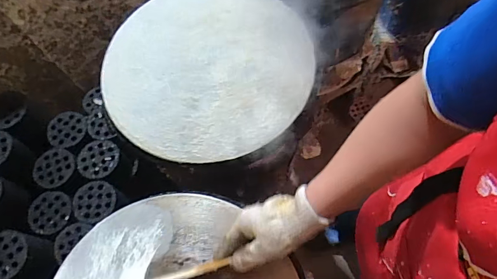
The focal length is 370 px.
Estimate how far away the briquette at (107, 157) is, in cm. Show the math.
Opposite edges: (76, 163), (131, 163)
Physical size ≈ 13.8 cm
Size in the image = 131 − 76 = 55 px
Distance from the camera = focal length × physical size ÷ size in the image = 370 × 13.8 ÷ 55 = 92.8 cm
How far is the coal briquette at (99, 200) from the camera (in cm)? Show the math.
Opposite edges: (76, 220), (121, 192)
Physical size ≈ 12.4 cm
Size in the image = √((121 − 76)² + (220 − 192)²) = 53 px
Distance from the camera = focal length × physical size ÷ size in the image = 370 × 12.4 ÷ 53 = 86.6 cm
